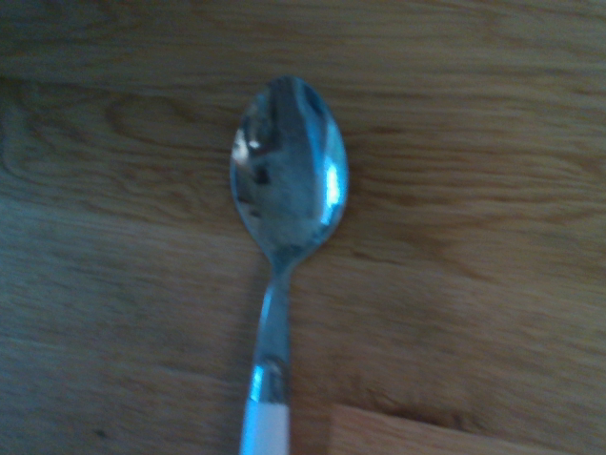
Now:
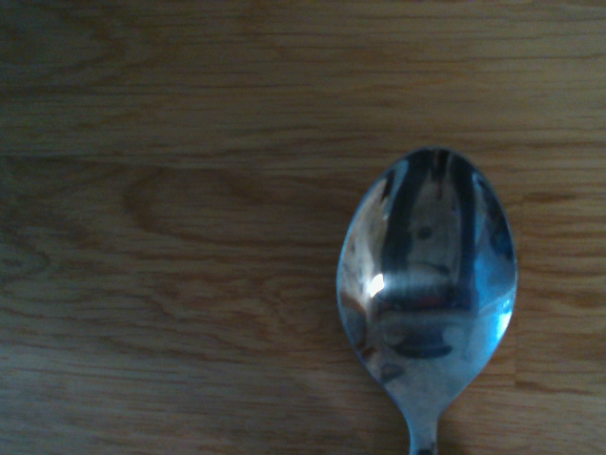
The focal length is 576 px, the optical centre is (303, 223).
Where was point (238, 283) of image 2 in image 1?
[174, 173]
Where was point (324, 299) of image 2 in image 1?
[229, 187]
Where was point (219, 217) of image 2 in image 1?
[167, 129]
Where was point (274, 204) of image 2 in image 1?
[204, 123]
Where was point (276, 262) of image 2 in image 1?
[201, 161]
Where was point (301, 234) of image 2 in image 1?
[219, 144]
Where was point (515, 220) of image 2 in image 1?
[361, 144]
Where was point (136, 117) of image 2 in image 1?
[120, 61]
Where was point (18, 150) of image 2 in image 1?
[43, 78]
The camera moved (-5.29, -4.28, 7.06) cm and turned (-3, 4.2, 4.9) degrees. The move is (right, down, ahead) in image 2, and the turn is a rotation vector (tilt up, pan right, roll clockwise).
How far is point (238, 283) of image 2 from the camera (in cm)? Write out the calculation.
Same point in image 1: (174, 173)
Lens distortion: small
With the camera's turn undone = (174, 173) rotated by (3, -4.2, -4.9) degrees = (123, 155)
Shift in y = 155 - 283 = -128 px
Pixels from centre = 155 - 223 = -68 px
Depth = (focal length * move down - pixels from centre * move ahead) / shift = (576 * (-4.28) - (-68) * 7.06) / (-128) = (-2465.28 - (-480.08)) / (-128) = -1985.2 / (-128) = 15.5 cm
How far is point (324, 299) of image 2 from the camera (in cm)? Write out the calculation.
Same point in image 1: (229, 187)
Lens distortion: small
With the camera's turn undone = (229, 187) rotated by (3, -4.2, -4.9) degrees = (181, 164)
Shift in x = 181 - 324 = -143 px
Pixels from centre = 181 - 303 = -122 px
Depth = (focal length * move right - pixels from centre * move ahead) / shift = (576 * (-5.29) - (-122) * 7.06) / (-143) = (-3047.04 - (-861.32)) / (-143) = -2185.72 / (-143) = 15.3 cm
